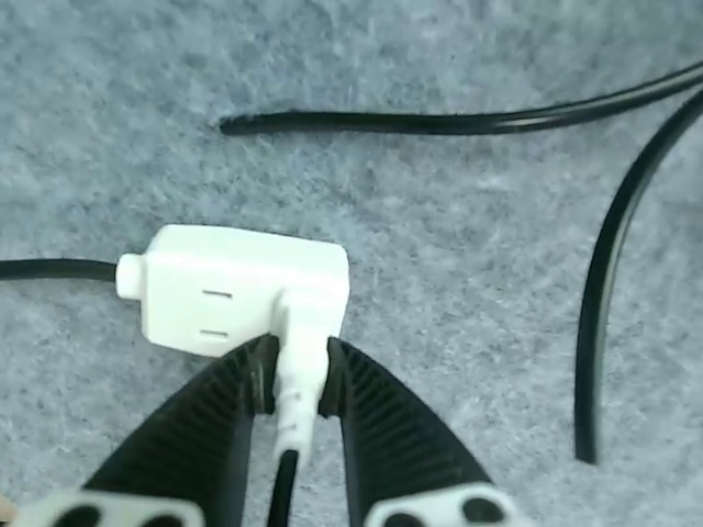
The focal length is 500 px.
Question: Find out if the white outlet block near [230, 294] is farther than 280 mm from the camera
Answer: no

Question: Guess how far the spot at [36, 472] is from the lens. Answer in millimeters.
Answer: About 167 mm.

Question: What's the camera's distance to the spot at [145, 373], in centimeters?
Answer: Depth: 14.9 cm.

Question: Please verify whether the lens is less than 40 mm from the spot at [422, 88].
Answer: no

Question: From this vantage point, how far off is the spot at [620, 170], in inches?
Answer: 4.7 in.

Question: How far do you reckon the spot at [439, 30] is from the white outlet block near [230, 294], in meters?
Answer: Approximately 0.079 m.

